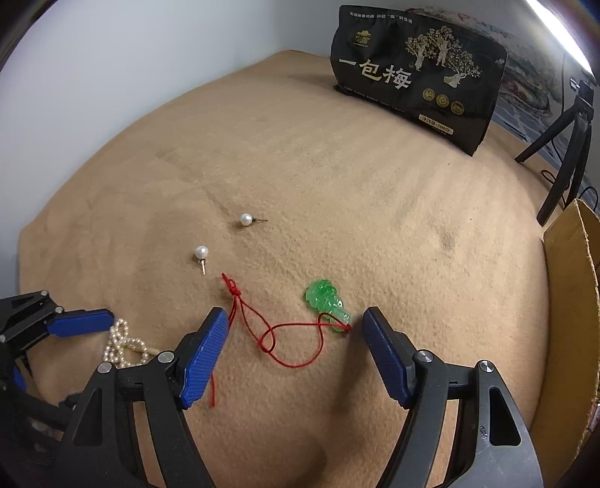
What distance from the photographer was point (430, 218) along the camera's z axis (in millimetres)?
150

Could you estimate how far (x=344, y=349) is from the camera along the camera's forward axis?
10.9 centimetres

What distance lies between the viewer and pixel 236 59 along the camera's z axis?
374 mm

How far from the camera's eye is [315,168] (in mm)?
184

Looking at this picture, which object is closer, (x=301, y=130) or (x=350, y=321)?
(x=350, y=321)

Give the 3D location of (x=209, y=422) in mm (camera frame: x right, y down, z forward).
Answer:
(-46, 92, 91)

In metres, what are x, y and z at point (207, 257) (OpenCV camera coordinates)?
(-0.058, 0.005, 0.146)

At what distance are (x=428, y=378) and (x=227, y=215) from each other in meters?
0.157

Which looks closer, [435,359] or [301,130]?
[435,359]

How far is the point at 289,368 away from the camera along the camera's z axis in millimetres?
106

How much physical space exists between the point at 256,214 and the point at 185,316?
0.084 metres

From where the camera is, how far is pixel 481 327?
10.3 cm

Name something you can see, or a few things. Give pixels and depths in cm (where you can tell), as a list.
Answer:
- black printed bag (416, 79): 19.4 cm
- black tripod (570, 151)
- green pendant (326, 305): 12.3 cm
- necklace (126, 345)
- cardboard box (574, 312)
- red cord (285, 338)

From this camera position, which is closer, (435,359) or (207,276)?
(435,359)

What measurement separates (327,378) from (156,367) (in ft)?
0.259

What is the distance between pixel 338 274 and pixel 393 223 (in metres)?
0.057

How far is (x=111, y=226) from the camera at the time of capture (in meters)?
0.173

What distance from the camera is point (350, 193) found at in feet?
0.547
